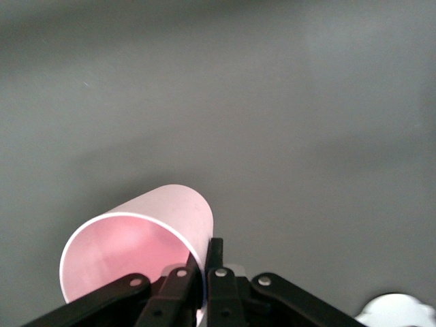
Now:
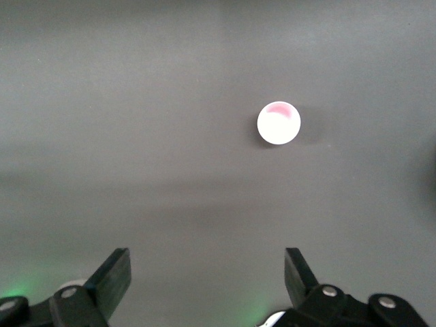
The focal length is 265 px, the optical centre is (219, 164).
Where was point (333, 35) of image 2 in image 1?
[420, 12]
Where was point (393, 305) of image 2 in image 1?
on the gripper
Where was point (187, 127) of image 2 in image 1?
[271, 130]
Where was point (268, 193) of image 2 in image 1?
[360, 181]
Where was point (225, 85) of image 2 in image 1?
[310, 79]
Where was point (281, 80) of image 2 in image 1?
[367, 66]
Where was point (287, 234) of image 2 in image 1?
[381, 219]
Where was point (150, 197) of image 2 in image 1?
[234, 211]
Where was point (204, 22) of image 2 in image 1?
[283, 16]
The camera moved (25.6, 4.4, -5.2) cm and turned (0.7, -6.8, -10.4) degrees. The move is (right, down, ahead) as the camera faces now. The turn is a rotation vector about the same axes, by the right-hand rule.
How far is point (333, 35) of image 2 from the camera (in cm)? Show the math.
In image 1: (420, 12)
Lens distortion: small
Corrected for the turn = (420, 12) rotated by (-0.7, 6.8, 10.4) degrees = (501, 45)
Disparity in x = 501 - 333 = 168 px
Pixels from centre = 501 - 219 = 282 px
Depth = (focal length × move right - pixels from centre × move ahead) / disparity = (265 × 25.6 - 282 × (-5.2)) / 168 = (6784 - (-1466.4)) / 168 = 8250.4 / 168 = 49.1 cm
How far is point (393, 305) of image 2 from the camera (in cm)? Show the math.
In image 1: it moves with the camera, so can't triangulate
Estimated depth ≈ 9.3 cm
